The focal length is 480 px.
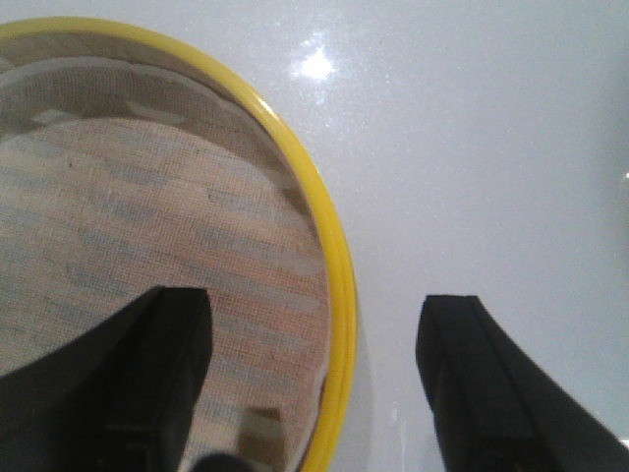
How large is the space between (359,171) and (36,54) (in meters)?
0.145

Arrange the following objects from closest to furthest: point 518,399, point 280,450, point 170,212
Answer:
1. point 518,399
2. point 280,450
3. point 170,212

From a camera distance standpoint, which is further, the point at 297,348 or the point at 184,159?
the point at 184,159

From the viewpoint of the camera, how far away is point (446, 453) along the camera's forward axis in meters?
0.089

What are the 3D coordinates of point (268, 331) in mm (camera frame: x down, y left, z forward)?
(47, 18, 191)

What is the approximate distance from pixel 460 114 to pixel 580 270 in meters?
0.087

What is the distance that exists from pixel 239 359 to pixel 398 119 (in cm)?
13.1

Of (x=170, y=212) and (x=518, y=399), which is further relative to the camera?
(x=170, y=212)

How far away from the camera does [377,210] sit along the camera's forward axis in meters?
0.225

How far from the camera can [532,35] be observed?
0.234m

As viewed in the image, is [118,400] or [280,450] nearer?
[118,400]

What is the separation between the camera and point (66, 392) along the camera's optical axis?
7.1 cm

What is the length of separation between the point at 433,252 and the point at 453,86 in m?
0.081

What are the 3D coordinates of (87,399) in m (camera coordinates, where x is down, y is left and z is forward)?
(0.028, 0.035, 0.074)

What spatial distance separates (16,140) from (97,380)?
18.1 cm

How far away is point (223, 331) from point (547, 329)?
137 millimetres

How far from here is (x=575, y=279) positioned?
0.211m

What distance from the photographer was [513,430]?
71 mm

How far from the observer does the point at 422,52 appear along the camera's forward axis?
0.238 metres

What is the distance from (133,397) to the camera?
0.256 feet

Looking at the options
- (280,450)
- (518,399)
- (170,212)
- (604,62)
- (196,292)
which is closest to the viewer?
(518,399)

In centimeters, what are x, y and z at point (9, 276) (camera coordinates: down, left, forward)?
(2.7, 13.0, 20.7)

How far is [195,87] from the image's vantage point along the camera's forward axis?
20.0 cm
